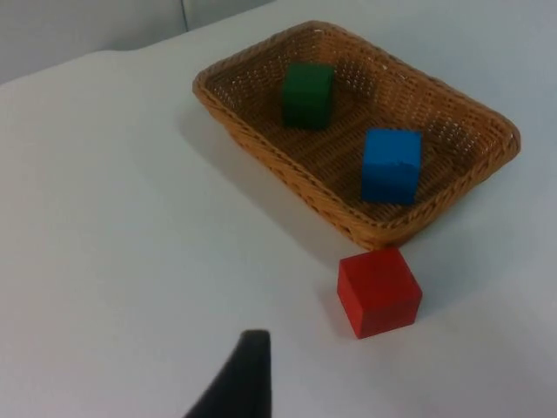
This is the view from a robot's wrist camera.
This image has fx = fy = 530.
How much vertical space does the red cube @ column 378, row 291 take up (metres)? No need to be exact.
It's 0.05 m tall.
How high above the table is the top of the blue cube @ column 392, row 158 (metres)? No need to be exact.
Its top is 0.06 m up.
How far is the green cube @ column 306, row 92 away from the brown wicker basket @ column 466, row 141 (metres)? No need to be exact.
Approximately 0.16 m.
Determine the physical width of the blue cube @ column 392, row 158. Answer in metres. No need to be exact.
Close to 0.05 m.
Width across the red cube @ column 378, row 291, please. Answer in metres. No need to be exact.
0.06 m wide.
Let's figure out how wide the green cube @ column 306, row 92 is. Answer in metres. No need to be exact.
Just about 0.05 m.
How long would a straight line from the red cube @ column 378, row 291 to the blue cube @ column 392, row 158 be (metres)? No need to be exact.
About 0.13 m.
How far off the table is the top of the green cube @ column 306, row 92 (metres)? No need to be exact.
It reaches 0.06 m.
